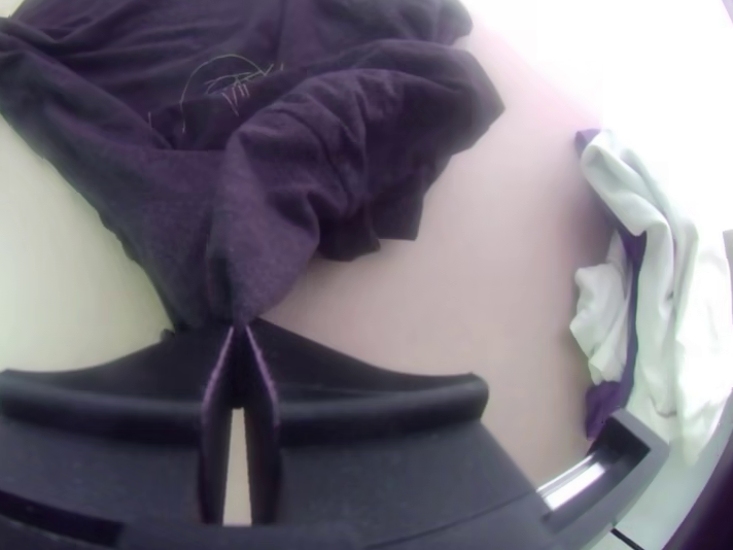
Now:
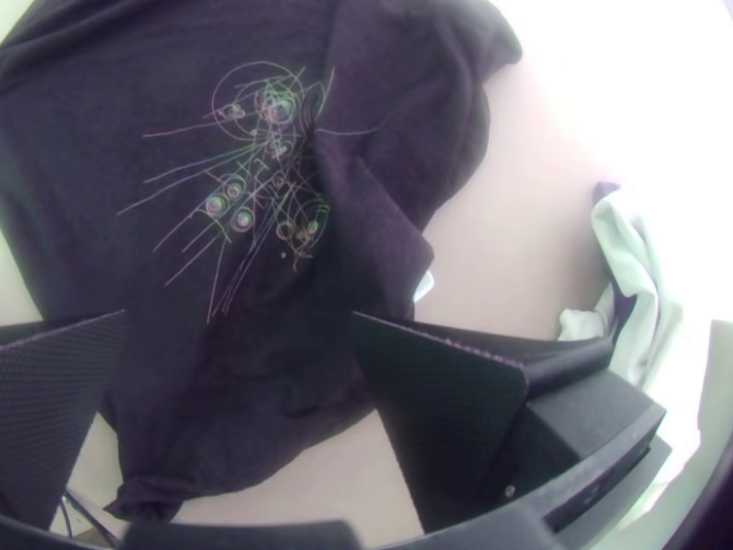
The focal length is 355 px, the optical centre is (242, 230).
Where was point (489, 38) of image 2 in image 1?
[436, 11]
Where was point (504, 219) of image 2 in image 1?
[493, 190]
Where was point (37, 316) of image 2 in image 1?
hidden
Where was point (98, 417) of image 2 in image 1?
hidden
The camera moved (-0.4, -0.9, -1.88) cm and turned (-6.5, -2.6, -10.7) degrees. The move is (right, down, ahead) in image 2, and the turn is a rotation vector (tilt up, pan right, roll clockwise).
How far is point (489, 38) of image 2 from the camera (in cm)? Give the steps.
Match in image 1: (436, 11)
Lens distortion: too large to triangulate
Depth by eye ≈ 20.1 cm
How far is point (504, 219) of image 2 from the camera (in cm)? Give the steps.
Match in image 1: (493, 190)
Lens distortion: too large to triangulate
Depth by eye ≈ 23.0 cm
